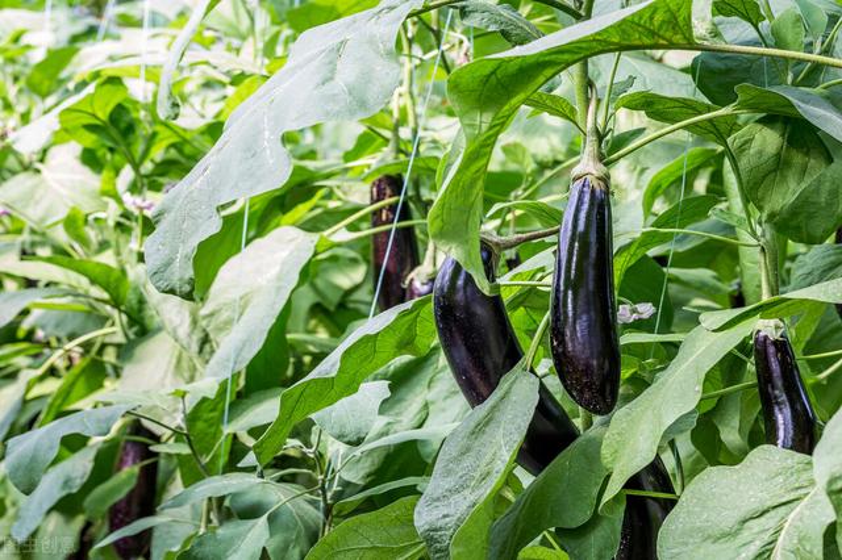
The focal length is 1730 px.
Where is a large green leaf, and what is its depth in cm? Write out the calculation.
Position in the image: (351, 367)
Edges: (254, 446), (429, 305)
Apparent size = √((429 - 254)² + (446 - 305)²) = 225 px
True size ≈ 20.5 cm
Distance from the camera = focal length × true size / apparent size = 1730 × 20.5 / 225 = 157.6 cm
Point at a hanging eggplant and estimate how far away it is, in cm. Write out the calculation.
Position in the image: (587, 289)
Edges: (587, 408), (595, 97)
Apparent size = √((595 - 587)² + (408 - 97)²) = 311 px
True size ≈ 24.3 cm
Distance from the camera = focal length × true size / apparent size = 1730 × 24.3 / 311 = 135.2 cm
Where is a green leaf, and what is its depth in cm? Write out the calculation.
Position in the image: (663, 404)
Edges: (603, 502), (746, 321)
Apparent size = √((746 - 603)² + (502 - 321)²) = 231 px
True size ≈ 18.4 cm
Distance from the camera = focal length × true size / apparent size = 1730 × 18.4 / 231 = 137.8 cm
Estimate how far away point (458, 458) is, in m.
1.434
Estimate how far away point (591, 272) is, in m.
1.350
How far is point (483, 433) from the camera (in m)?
1.437
